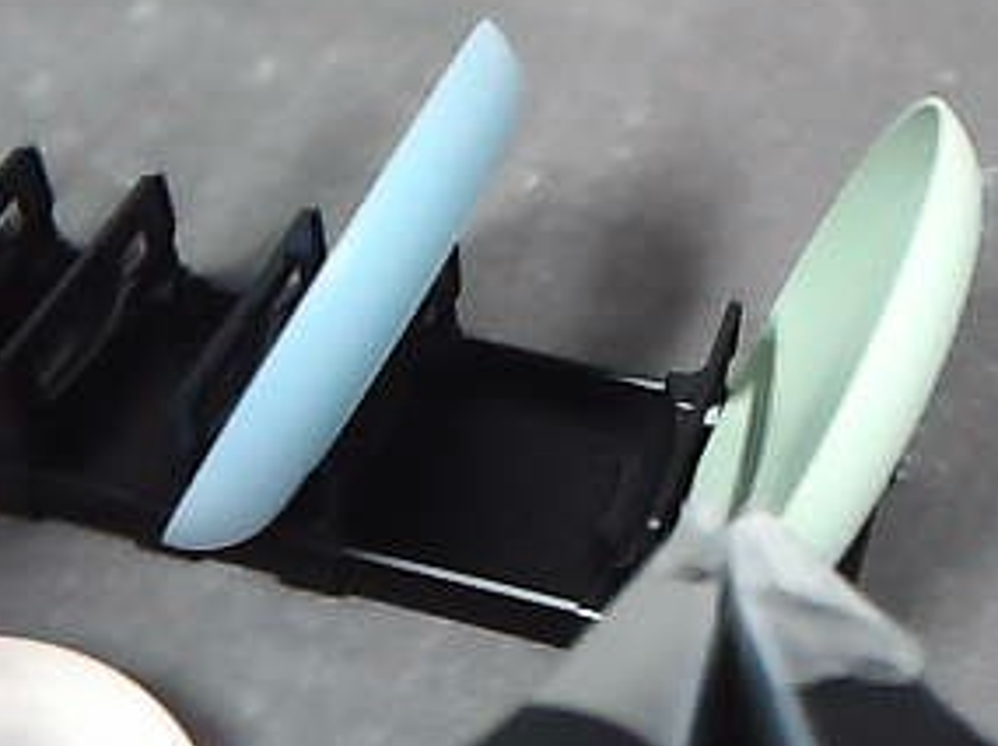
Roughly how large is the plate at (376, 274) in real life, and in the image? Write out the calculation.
Actual span: about 17.7 cm
Edge pixels: (208, 549), (512, 54)
Apparent span = sqrt((512 - 208)^2 + (549 - 54)^2) = 581 px
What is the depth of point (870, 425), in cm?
40.8
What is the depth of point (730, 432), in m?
0.571
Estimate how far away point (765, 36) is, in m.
0.784
